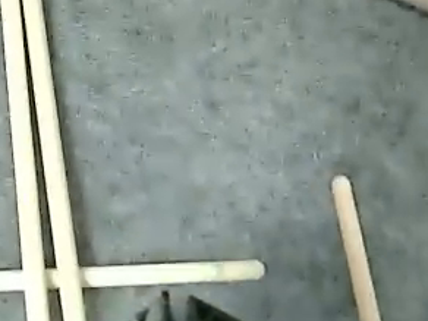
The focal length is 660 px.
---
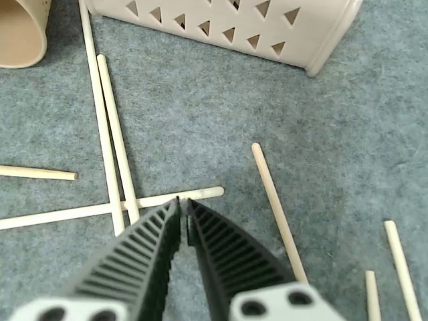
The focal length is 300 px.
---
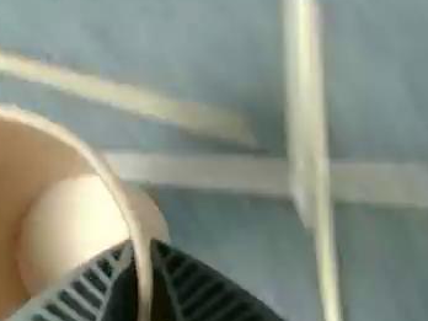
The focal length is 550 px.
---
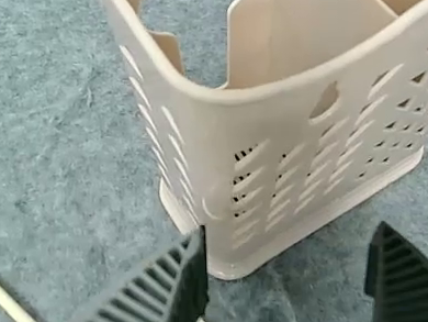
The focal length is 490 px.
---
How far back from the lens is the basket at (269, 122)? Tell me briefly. About 12.0 centimetres.
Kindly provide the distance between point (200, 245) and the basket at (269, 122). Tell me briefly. My estimate is 3.4 centimetres.
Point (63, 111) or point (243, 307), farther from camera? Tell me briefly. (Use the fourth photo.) Point (63, 111), I'd say.
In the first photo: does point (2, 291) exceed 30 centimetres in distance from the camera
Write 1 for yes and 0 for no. 0
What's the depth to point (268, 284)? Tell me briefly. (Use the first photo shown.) Close to 18.9 centimetres.
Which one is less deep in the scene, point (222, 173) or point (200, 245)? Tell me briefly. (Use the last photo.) Point (200, 245).
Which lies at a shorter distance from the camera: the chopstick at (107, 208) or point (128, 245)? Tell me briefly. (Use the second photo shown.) The closer one is point (128, 245).
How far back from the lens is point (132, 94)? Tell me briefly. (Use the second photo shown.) Roughly 20.0 centimetres from the viewpoint.
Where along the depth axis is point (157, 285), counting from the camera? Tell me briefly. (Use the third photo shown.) Depth: 11.7 centimetres.
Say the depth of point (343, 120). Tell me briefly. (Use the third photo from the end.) 20.0 centimetres from the camera.
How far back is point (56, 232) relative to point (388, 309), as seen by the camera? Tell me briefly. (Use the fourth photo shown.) 16.3 centimetres behind.
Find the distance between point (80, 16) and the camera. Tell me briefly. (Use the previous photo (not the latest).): Its depth is about 26.6 centimetres.
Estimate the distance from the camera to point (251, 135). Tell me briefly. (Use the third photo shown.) 25.5 centimetres or so.
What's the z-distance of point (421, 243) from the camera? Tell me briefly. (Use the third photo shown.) It's about 24.8 centimetres away.
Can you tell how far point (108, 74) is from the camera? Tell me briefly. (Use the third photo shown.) Roughly 26.1 centimetres.
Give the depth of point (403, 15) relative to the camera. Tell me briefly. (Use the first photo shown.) Close to 21.8 centimetres.
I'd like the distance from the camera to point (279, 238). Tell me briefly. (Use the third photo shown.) About 25.0 centimetres from the camera.
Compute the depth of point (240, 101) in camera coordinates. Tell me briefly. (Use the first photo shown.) 20.6 centimetres or so.
